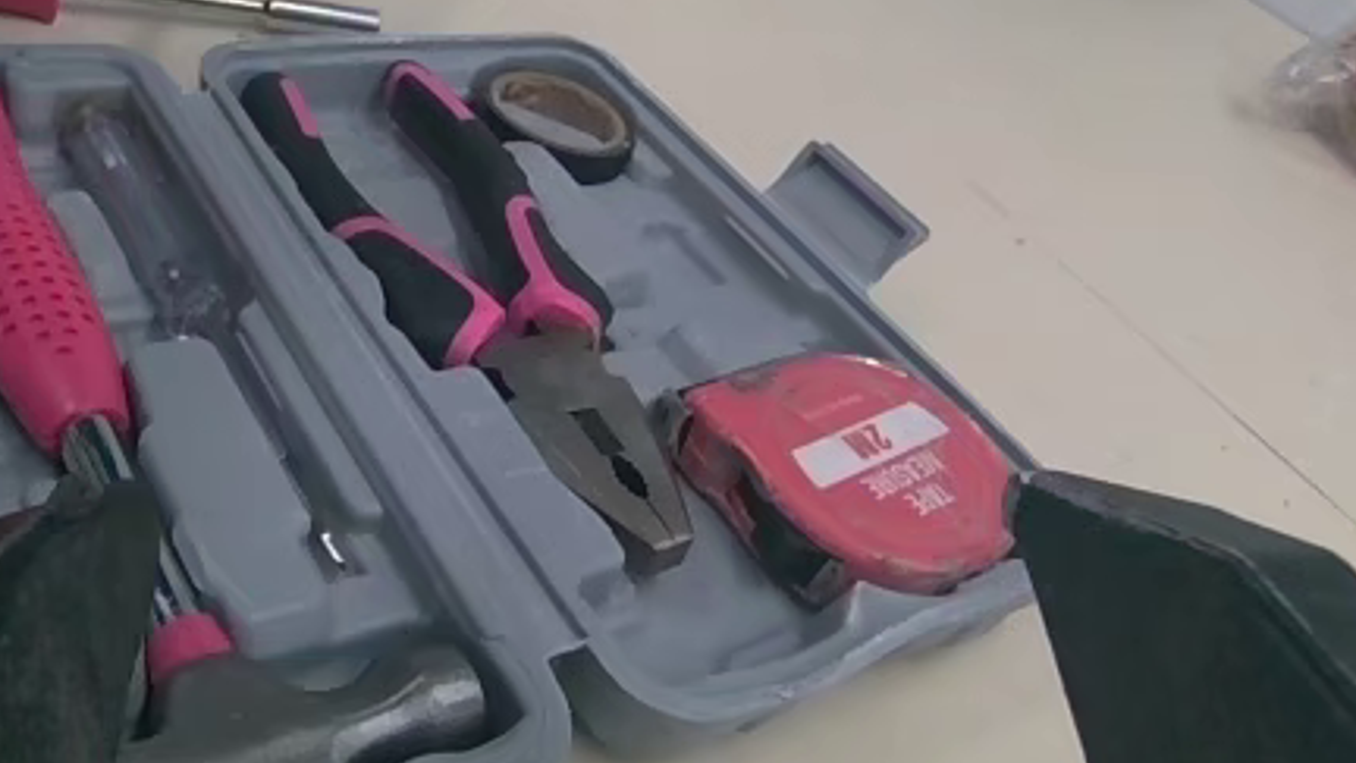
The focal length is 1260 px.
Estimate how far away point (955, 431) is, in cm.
25.6
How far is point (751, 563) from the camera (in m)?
0.237
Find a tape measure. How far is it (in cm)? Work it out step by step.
Position in the image: (842, 469)
Endpoints: (703, 492), (1005, 459)
Size in pixels = sqrt((1005 - 703)**2 + (492 - 459)**2) = 304 px
Real size ~ 6.3 cm
Depth = focal length * real size / size in pixels = 1260 * 6.3 / 304 = 26.1 cm
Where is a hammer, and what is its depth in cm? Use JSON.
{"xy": [249, 758], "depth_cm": 17.2}
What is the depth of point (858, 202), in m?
0.302
